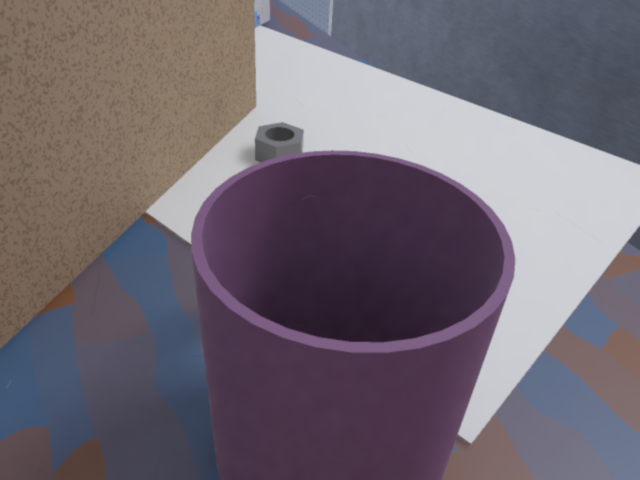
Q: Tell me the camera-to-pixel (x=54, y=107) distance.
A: 9.7 inches
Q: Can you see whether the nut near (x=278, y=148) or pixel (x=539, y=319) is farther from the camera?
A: The nut near (x=278, y=148)
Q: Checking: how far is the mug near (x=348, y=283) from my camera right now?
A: 9.1 inches
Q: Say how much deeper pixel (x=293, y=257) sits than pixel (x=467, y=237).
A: 1.4 inches
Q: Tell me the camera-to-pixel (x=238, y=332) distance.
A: 5.4 inches
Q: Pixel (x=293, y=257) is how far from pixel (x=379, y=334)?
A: 2.2 inches
